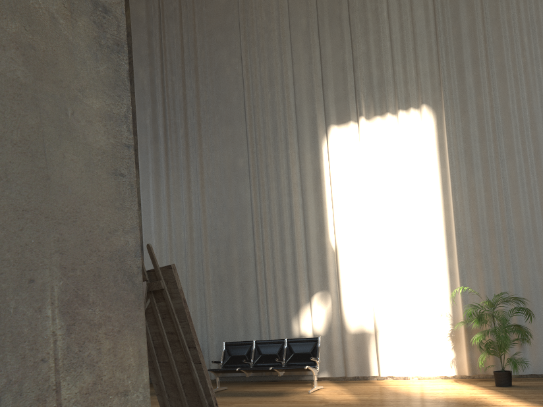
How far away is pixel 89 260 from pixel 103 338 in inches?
14.1

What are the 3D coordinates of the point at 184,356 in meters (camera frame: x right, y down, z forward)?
(-0.50, 0.87, 3.20)

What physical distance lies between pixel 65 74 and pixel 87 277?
2.93 feet

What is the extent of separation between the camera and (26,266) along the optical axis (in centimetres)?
223

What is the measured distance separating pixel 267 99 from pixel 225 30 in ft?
5.59

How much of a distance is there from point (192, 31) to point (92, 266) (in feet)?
33.2

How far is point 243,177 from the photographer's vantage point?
1106 centimetres

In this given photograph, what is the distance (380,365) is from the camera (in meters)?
9.33

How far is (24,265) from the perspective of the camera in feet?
7.30

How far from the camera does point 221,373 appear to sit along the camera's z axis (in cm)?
964

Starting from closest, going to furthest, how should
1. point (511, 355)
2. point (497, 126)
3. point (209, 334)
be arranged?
point (511, 355)
point (497, 126)
point (209, 334)

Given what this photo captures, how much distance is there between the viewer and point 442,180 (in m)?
9.48

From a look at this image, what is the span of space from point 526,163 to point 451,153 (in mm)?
1104

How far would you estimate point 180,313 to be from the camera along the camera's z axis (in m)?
3.12

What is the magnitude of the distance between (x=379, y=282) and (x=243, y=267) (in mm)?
2592

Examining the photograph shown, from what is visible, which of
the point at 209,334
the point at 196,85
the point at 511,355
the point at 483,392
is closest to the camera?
the point at 483,392

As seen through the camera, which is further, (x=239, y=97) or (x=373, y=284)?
(x=239, y=97)

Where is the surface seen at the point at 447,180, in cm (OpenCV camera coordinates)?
(280, -35, 943)

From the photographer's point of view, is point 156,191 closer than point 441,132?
No

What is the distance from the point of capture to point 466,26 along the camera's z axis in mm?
9680

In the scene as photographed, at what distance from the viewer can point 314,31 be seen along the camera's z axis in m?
10.9

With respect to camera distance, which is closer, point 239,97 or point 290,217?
point 290,217

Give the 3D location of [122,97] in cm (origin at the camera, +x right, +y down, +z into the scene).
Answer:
(-74, -52, 298)
